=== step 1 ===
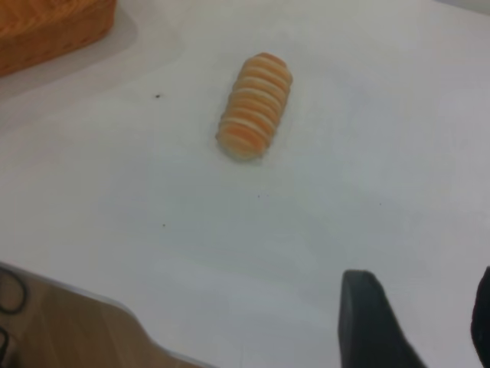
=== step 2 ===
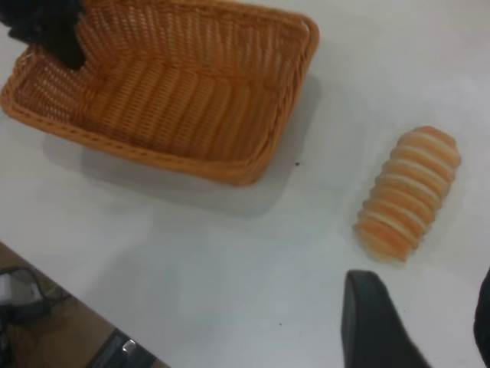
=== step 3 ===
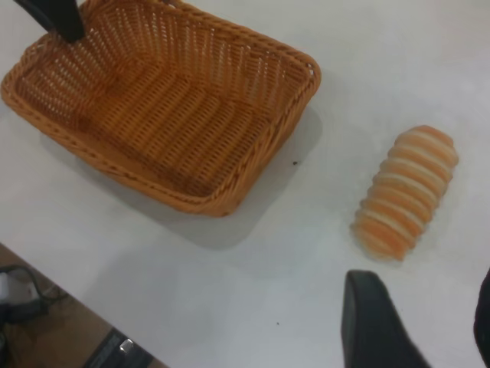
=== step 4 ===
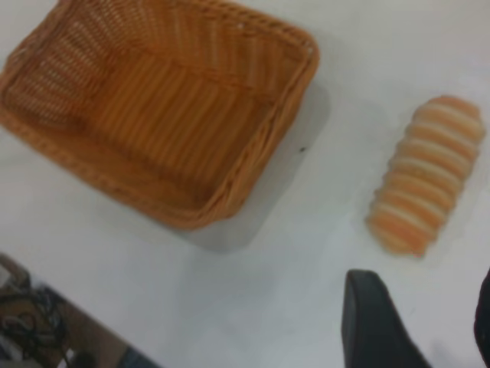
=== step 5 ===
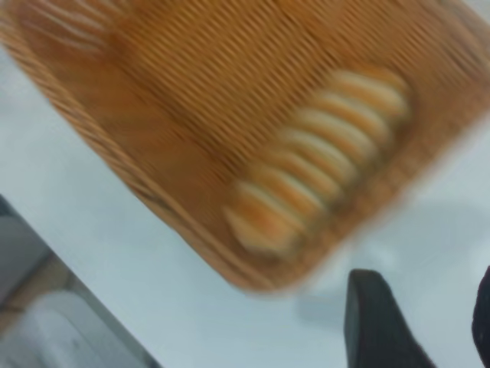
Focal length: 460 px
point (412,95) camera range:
288 millimetres
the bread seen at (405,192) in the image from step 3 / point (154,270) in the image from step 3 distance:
254 millimetres
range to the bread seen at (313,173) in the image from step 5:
261 millimetres
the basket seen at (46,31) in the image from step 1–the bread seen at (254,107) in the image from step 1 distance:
239 millimetres
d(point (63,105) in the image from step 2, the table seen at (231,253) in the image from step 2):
263 millimetres
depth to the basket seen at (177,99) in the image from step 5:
373 millimetres
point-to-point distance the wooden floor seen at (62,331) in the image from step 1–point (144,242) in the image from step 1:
948 millimetres
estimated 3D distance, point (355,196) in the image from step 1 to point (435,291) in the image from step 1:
122 millimetres
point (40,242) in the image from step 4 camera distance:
506 millimetres
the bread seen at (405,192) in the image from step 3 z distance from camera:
430 millimetres
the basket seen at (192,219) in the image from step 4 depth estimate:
365 millimetres
